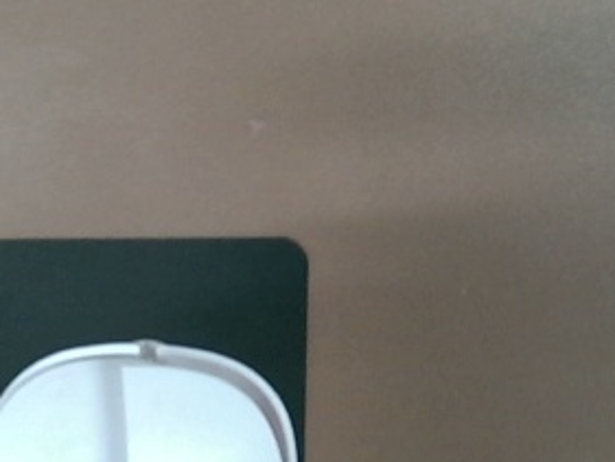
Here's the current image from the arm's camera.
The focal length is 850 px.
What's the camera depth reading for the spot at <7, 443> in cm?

13 centimetres

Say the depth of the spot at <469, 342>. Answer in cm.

34 centimetres

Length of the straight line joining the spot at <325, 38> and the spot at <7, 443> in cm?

22 centimetres

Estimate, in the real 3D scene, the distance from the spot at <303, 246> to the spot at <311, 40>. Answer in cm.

7 centimetres

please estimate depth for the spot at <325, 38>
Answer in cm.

31 centimetres

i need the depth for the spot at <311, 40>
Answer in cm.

31 centimetres

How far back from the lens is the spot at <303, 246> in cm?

32 centimetres

